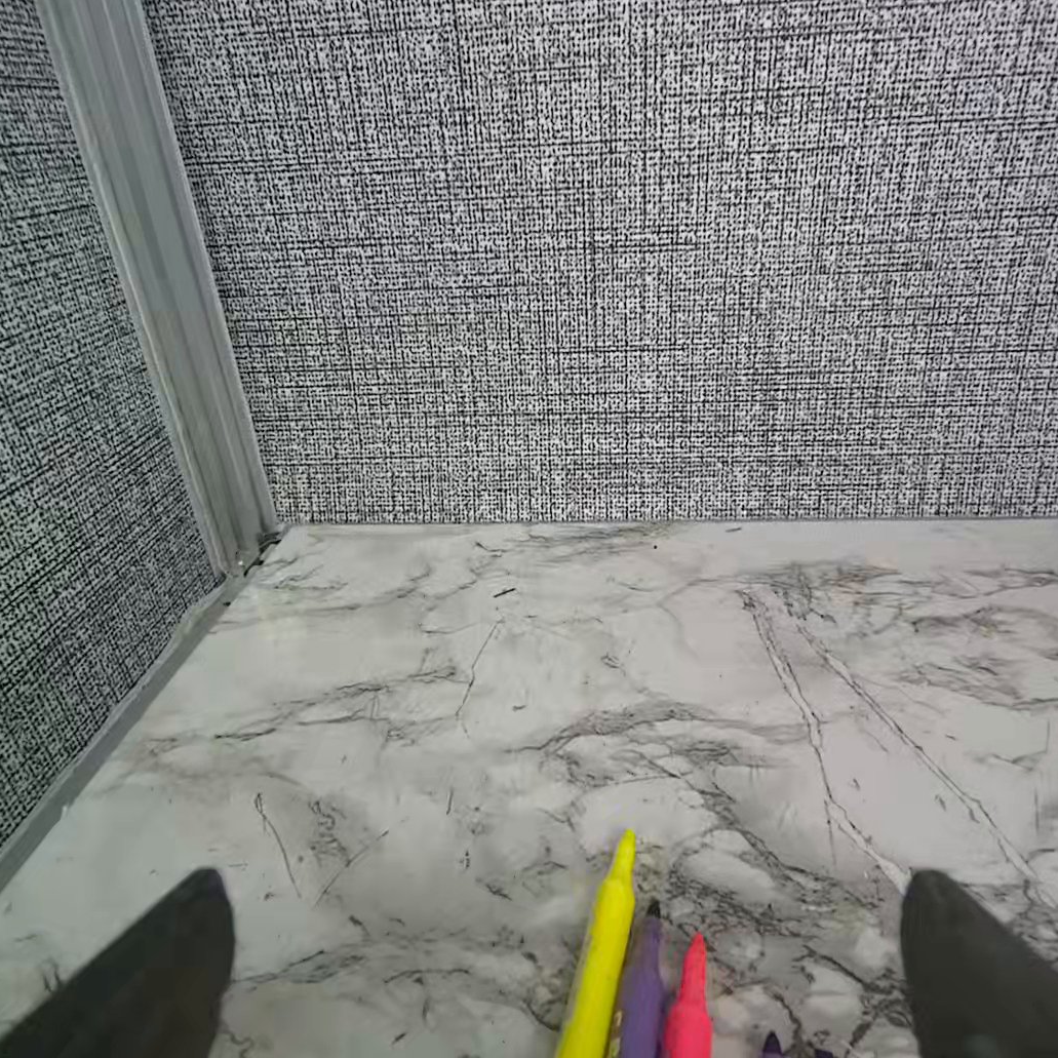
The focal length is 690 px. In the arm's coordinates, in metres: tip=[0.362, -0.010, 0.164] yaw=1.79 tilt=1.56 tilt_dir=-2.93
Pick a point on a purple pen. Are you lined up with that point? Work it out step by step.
Purple pen: pixel (639, 1016)
Where the gripper would land if lowered straight down: below the image
Gap right in the image ≈ 0.021 m
Gap up in the image ≈ 0.065 m
Image right, in the arm's axes = (cos(yaw), sin(yaw)) = (cos(1.79), sin(1.79)) = (-0.217, 0.976)
Image up, in the arm's axes = (-sin(yaw), cos(yaw)) = (-0.976, -0.217)
Move = gap right · image right + gap up · image up = 0.021 · (-0.217, 0.976) + 0.065 · (-0.976, -0.217) = (-0.068, 0.006) m
New position = tip + move = (0.362, -0.010) + (-0.068, 0.006) = (0.294, -0.004) m
Distance to move = √((-0.068)² + 0.006²) = 0.068 m
Lined up (within 0.02 m)? 0.068 ≥ 0.02, so no
